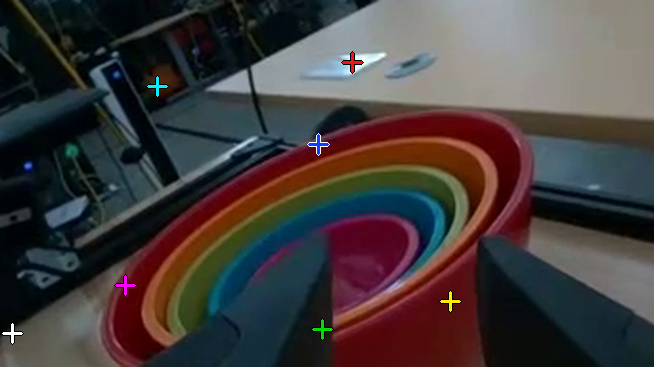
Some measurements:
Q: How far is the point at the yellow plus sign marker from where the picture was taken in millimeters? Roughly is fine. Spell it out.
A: two hundred sixty-four millimetres
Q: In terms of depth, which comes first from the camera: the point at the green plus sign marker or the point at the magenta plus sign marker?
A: the point at the green plus sign marker
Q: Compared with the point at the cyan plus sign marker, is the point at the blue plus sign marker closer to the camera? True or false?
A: true
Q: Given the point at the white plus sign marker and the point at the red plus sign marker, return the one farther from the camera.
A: the point at the red plus sign marker
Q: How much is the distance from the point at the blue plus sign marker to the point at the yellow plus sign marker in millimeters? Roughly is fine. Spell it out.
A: two hundred thirty-one millimetres
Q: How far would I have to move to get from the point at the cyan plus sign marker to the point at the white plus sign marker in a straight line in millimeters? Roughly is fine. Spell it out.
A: four thousand nine hundred thirty millimetres
